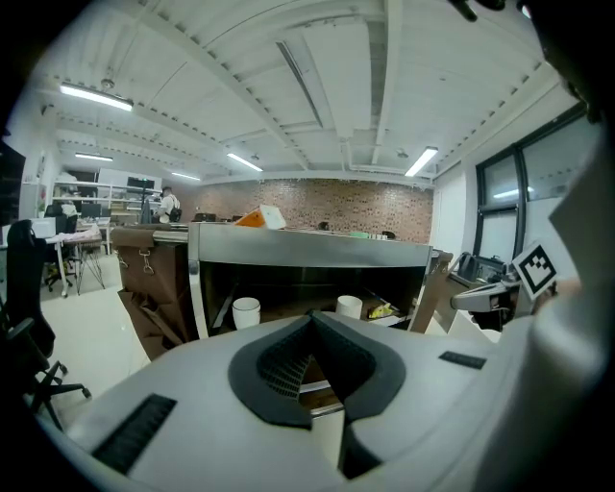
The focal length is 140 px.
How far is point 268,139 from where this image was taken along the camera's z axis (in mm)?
2620

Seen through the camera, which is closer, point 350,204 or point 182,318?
point 182,318

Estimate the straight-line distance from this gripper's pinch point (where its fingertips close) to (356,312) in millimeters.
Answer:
376

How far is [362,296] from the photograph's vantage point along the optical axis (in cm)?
70.7

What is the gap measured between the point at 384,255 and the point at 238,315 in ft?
1.41

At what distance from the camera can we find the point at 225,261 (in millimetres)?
274

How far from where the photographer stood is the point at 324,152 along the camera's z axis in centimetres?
303.6

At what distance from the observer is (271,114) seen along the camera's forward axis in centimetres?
187.1

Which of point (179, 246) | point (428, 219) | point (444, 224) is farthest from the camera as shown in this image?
point (428, 219)

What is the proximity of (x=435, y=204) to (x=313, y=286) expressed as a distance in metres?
4.11

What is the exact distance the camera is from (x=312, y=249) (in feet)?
1.05

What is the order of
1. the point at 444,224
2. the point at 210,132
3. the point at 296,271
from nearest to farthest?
1. the point at 296,271
2. the point at 210,132
3. the point at 444,224

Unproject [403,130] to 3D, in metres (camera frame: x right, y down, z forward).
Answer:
(1.544, -1.915, 1.782)

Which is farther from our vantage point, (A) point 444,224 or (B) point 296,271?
(A) point 444,224

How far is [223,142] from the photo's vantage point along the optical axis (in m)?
2.67

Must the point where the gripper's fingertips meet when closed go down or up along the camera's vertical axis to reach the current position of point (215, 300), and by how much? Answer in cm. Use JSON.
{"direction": "down", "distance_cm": 11.5}

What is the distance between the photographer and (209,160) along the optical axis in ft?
11.47

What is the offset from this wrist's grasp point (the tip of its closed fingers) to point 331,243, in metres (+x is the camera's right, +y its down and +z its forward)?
(0.041, -0.057, 0.221)

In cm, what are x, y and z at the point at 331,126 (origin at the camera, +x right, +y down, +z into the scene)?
(34.2, -193.8, 195.9)

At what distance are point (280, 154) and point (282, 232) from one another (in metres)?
3.79

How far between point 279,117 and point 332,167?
2068mm

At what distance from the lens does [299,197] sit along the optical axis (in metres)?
3.99

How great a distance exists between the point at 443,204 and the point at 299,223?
12.307 ft

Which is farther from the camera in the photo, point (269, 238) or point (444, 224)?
point (444, 224)

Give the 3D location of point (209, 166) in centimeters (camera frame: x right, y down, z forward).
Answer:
(-324.0, -255.5, 382.1)

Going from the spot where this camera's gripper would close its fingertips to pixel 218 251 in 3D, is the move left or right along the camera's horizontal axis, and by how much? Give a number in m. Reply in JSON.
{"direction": "left", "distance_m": 0.194}

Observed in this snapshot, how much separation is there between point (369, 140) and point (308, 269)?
9.279 ft
